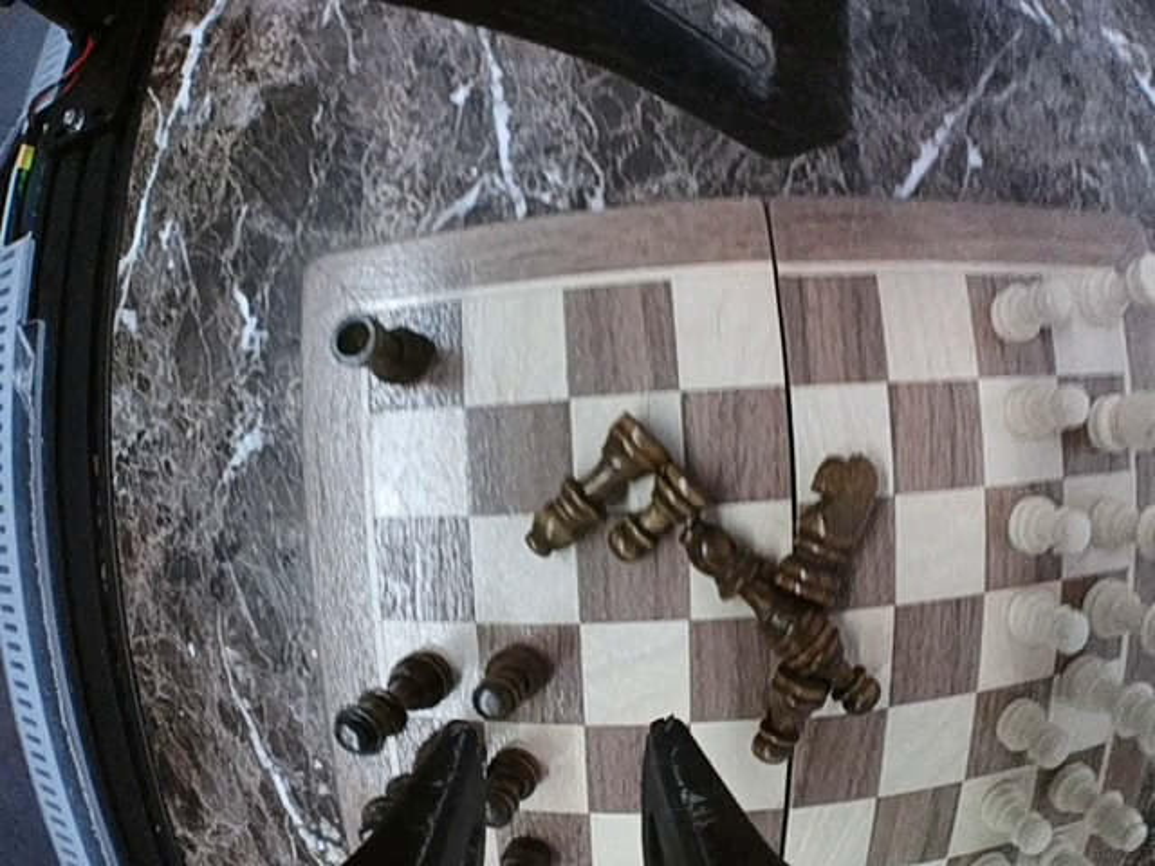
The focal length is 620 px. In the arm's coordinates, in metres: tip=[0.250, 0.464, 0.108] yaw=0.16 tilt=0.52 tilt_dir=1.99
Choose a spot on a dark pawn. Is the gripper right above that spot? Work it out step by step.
Dark pawn: pixel (423, 675)
Where the gripper would land: (601, 638)
Error right in the picture ≈ -0.048 m
Error up in the picture ≈ -0.010 m
Picture right, in the arm's axes = (cos(yaw), sin(yaw)) = (cos(0.16), sin(0.16)) = (0.987, 0.159)
Picture up, in the arm's axes = (-sin(yaw), cos(yaw)) = (-0.159, 0.987)
Move = error right × picture right + error up × picture up = -0.048 × (0.987, 0.159) + (-0.010) × (-0.159, 0.987) = (-0.046, -0.018) m
Goal = tip + move = (0.250, 0.464) + (-0.046, -0.018) = (0.204, 0.446) m
Length of the move = √((-0.046)² + (-0.018)²) = 0.049 m
Lined up (within 0.02 m)? 0.049 ≥ 0.02, so no
